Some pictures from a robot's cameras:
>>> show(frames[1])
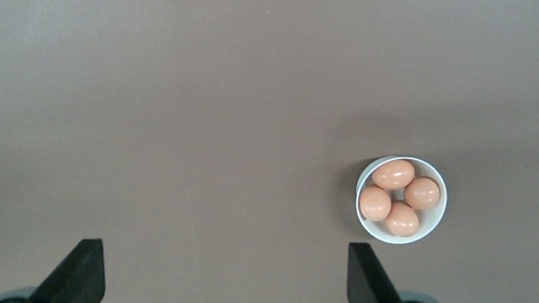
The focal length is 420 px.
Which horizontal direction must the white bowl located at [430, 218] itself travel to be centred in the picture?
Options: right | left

left

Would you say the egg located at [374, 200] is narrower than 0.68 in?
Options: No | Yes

No

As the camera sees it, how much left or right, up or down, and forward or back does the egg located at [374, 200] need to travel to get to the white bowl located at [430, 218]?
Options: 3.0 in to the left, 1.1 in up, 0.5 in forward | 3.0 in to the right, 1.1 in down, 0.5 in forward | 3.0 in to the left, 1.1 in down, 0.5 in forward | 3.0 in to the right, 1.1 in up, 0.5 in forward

3.0 in to the right, 1.1 in down, 0.5 in forward

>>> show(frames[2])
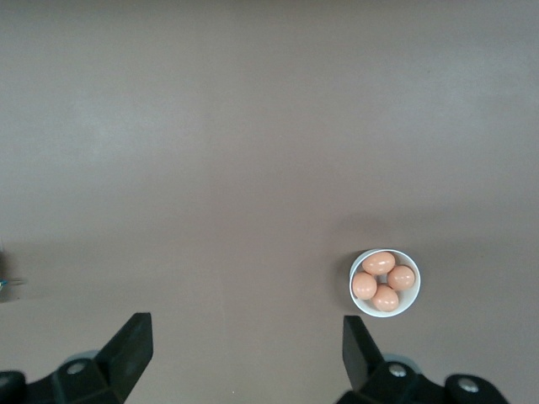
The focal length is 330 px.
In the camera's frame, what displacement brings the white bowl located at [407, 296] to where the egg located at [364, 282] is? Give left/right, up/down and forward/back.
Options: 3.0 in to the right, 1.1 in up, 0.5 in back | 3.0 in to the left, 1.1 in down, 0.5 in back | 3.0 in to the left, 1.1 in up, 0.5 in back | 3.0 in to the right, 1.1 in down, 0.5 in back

3.0 in to the left, 1.1 in up, 0.5 in back

